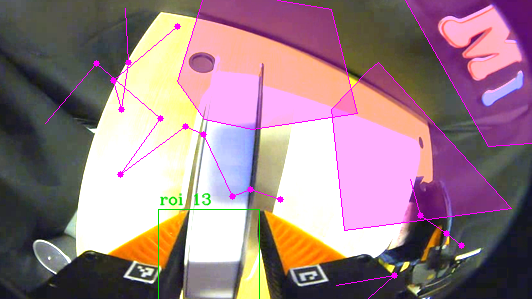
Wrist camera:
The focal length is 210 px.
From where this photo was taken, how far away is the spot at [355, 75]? Around 0.483 metres
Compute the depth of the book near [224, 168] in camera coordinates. Around 0.126 metres
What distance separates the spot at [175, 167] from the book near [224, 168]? Around 0.199 metres
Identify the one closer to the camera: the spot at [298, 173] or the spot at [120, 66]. The spot at [298, 173]
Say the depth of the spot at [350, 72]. Around 0.480 metres
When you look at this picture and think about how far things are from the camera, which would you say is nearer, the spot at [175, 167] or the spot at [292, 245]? The spot at [292, 245]
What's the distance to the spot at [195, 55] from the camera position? Around 0.330 metres
